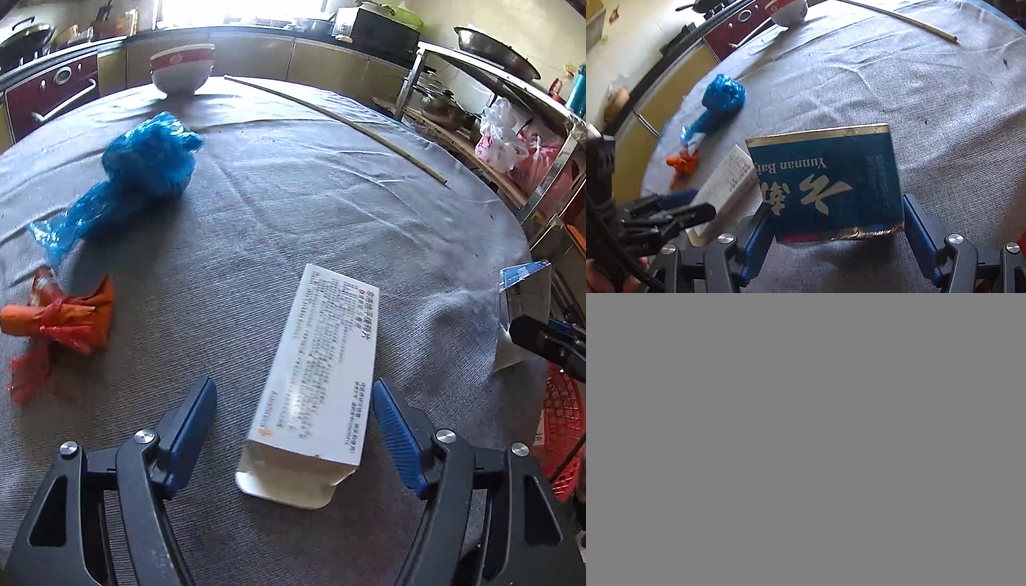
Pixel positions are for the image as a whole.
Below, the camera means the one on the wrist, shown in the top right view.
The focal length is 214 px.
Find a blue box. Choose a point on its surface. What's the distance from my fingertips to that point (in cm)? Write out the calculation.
Where the fingertips would meet: pixel (839, 197), depth ≈ 12.9 cm
Blue box: pixel (827, 183), depth ≈ 9.4 cm
Forward = object depth - fingertip depth = 9.4 - 12.9 = -3.5 cm
Right of the fingertips ≈ -0.6 cm
Down from the fingertips ≈ -1.7 cm
Total distance = sqrt(forward^2 + right^2 + down^2) = sqrt((-3.5)^2 + (-0.6)^2 + (-1.7)^2) = 3.9 cm
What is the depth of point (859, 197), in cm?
9.3
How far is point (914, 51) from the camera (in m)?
0.238
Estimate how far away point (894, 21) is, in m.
0.324
